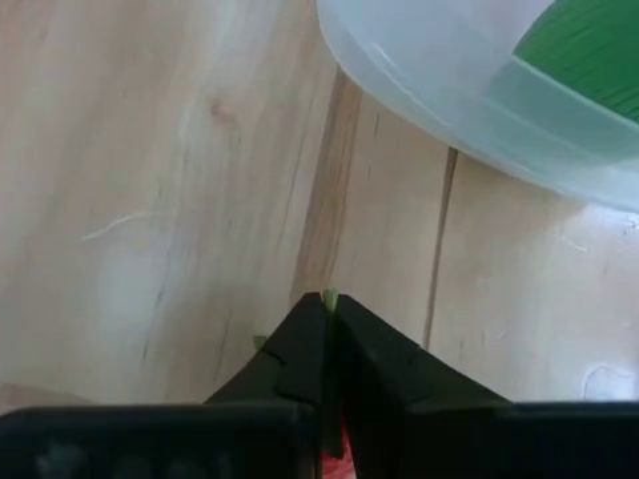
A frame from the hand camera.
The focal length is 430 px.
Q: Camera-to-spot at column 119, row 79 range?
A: ~5.0in
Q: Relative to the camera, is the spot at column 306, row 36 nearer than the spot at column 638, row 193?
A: no
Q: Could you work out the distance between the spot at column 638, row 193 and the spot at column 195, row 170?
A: ~4.8in
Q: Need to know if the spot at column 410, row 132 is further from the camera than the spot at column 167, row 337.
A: yes
